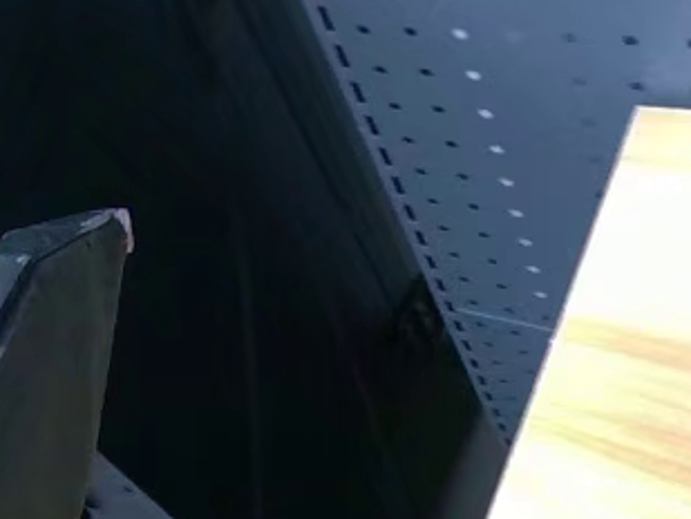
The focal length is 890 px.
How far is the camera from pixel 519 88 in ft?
1.420

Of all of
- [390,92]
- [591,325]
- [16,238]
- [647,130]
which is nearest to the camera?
[16,238]

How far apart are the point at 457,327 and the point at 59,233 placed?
629mm

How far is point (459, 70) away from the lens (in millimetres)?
452

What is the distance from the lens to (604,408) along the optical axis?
30.3 cm

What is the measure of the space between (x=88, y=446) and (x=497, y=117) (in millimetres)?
394

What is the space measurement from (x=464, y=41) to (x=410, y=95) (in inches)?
2.62

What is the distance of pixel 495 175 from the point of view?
51.0cm

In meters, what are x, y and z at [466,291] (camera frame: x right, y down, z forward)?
(0.088, 0.023, 0.651)

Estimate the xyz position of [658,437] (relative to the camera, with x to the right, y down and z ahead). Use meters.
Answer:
(0.100, 0.057, 0.289)

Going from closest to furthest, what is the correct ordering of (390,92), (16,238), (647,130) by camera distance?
1. (16,238)
2. (647,130)
3. (390,92)

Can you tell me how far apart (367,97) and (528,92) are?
117 millimetres

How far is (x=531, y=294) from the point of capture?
1.990 ft

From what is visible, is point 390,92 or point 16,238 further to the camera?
point 390,92

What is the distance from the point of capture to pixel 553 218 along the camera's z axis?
51.4 cm

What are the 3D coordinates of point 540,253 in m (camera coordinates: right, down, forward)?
(0.121, -0.004, 0.554)

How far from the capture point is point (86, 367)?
0.091 meters

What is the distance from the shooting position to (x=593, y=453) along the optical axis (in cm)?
29.4

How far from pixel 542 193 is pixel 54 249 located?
1.447ft

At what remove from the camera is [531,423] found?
1.019 ft

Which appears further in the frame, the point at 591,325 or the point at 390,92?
the point at 390,92

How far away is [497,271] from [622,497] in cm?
32.9

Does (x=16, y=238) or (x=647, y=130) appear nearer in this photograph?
(x=16, y=238)
